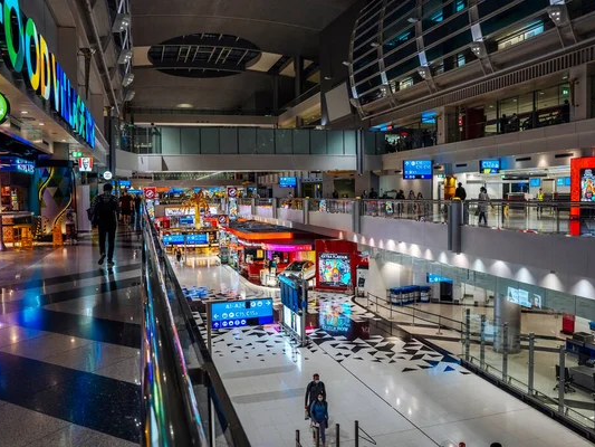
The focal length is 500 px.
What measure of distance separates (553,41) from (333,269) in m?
14.3

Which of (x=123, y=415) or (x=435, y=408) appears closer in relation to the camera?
(x=123, y=415)

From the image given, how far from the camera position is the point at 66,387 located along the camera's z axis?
3.07 meters

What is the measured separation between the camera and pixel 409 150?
106 feet

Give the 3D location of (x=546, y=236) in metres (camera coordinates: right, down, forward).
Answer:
(5.51, 0.28, 11.08)

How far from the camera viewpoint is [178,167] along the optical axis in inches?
1331

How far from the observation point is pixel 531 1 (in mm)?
20462

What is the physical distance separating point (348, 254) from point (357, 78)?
52.7 ft

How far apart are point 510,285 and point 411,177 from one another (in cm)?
1150

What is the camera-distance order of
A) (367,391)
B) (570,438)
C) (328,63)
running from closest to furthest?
1. (570,438)
2. (367,391)
3. (328,63)

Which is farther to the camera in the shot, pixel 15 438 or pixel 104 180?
pixel 104 180

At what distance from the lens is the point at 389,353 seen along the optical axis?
55.2ft

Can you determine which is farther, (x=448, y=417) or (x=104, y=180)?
(x=104, y=180)

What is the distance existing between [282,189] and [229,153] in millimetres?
18864

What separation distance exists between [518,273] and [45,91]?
10995mm

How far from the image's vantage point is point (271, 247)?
27.8m

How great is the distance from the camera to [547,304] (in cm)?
1484

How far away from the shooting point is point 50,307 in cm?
535

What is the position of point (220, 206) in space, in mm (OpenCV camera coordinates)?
(-8136, -1829, 53078)

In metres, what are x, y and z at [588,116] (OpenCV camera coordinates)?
(10.82, -3.96, 18.58)

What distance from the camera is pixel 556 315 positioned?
70.0 feet

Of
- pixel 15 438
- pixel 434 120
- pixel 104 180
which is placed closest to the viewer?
pixel 15 438

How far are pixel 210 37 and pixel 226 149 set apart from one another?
769 inches
